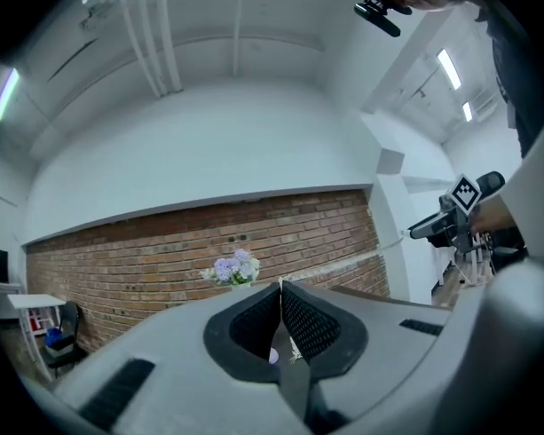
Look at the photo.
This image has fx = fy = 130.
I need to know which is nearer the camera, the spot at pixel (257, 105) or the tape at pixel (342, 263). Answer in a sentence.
Of the spot at pixel (257, 105) and the tape at pixel (342, 263), the one in front from the camera's view is the tape at pixel (342, 263).
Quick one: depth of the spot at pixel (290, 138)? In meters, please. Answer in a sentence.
Seen from the camera, the spot at pixel (290, 138) lies at a depth of 0.892 meters.
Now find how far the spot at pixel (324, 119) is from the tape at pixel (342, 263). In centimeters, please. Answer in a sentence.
As the crow flies, the tape at pixel (342, 263) to the spot at pixel (324, 119) is 127.4 centimeters.
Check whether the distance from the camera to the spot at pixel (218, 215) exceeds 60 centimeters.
Yes.
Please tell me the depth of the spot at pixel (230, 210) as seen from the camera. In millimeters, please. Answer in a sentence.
Along the camera's viewing axis, the spot at pixel (230, 210) is 818 millimeters out.
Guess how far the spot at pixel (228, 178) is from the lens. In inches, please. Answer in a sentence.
The spot at pixel (228, 178) lies at roughly 28.7 inches from the camera.
